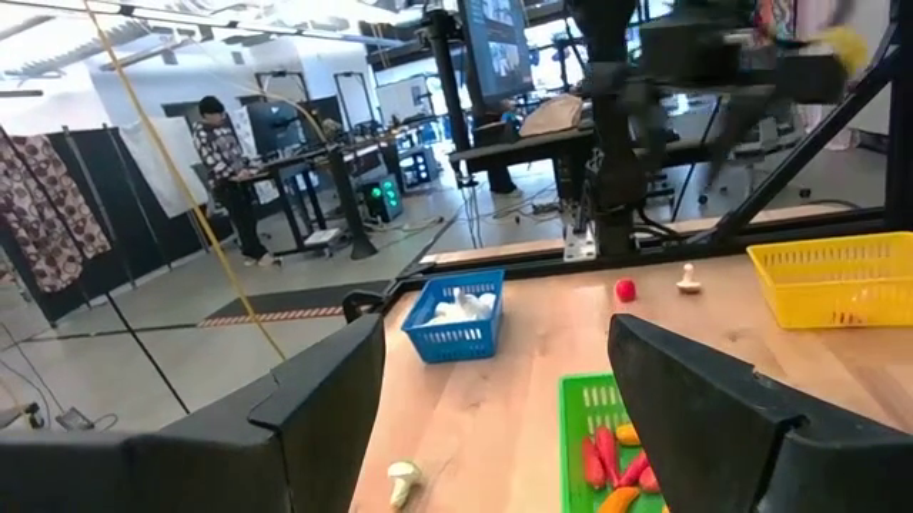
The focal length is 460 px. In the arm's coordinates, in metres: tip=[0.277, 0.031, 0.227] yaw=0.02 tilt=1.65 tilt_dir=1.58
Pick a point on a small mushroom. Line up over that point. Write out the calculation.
Small mushroom: at (404, 472)
Where the gripper would land: below the picture
Offset right in the picture ≈ -0.104 m
Offset up in the picture ≈ 0.212 m
Picture right, in the arm's axes = (cos(yaw), sin(yaw)) = (cos(0.02), sin(0.02)) = (1.000, 0.020)
Picture up, in the arm's axes = (-sin(yaw), cos(yaw)) = (-0.020, 1.000)
Move = offset right · picture right + offset up · picture up = -0.104 · (1.000, 0.020) + 0.212 · (-0.020, 1.000) = (-0.108, 0.210) m
Target = tip + move = (0.277, 0.031) + (-0.108, 0.210) = (0.169, 0.241) m
Length of the move = √((-0.108)² + 0.210²) = 0.236 m
Already lined up (within 0.02 m)? 0.236 ≥ 0.02, so no
